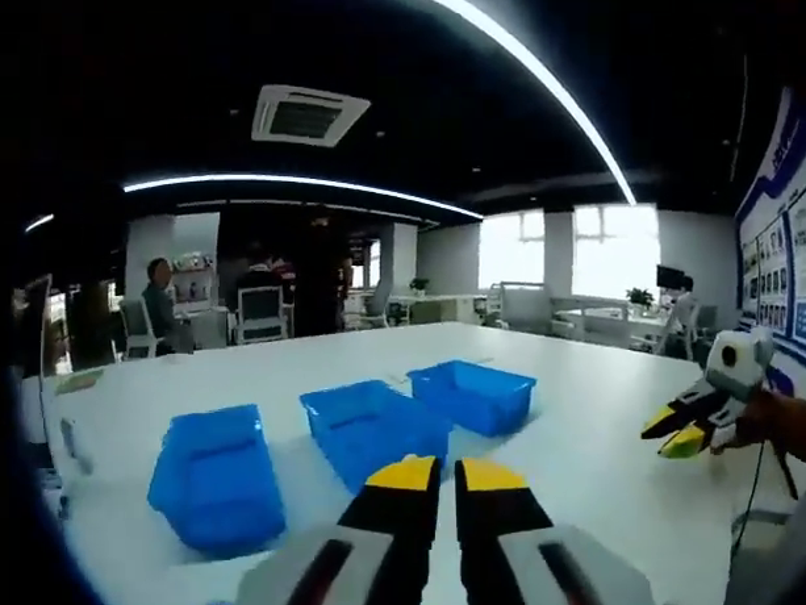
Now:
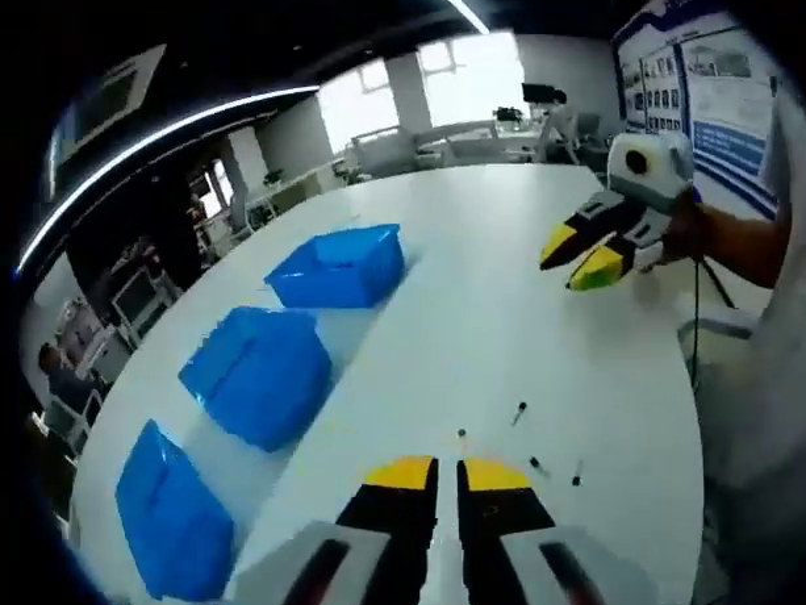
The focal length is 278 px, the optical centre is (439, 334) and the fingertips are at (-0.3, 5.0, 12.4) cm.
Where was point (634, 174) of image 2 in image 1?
[725, 366]
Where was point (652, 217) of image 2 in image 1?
[732, 404]
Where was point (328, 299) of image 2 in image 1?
[457, 415]
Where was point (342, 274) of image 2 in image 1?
[474, 402]
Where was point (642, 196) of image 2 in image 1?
[728, 387]
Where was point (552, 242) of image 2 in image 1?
[655, 418]
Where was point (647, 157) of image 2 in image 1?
[737, 351]
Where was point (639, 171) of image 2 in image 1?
[730, 364]
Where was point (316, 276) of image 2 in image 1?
[451, 393]
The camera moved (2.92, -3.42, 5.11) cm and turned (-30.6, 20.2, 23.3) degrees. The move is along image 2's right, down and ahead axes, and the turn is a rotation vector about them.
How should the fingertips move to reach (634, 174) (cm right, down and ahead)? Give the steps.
Match in image 1: (725, 366)
Lens distortion: too large to triangulate
Estimated depth ≈ 16.9 cm
Right of the camera ≈ 17.2 cm
Down from the camera ≈ -14.2 cm
From the fingertips = (right, down, depth) − fingertips = (17.2, -14.2, 16.9) − (-0.3, 5.0, 12.4) = (17.5, -19.2, 4.5) cm
Between the fingers? no
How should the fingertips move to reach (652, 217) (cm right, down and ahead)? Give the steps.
Match in image 1: (732, 404)
Lens distortion: too large to triangulate
Estimated depth ≈ 17.6 cm
Right of the camera ≈ 18.9 cm
Down from the camera ≈ -10.4 cm
From the fingertips = (right, down, depth) − fingertips = (18.9, -10.4, 17.6) − (-0.3, 5.0, 12.4) = (19.2, -15.4, 5.2) cm
Between the fingers? no
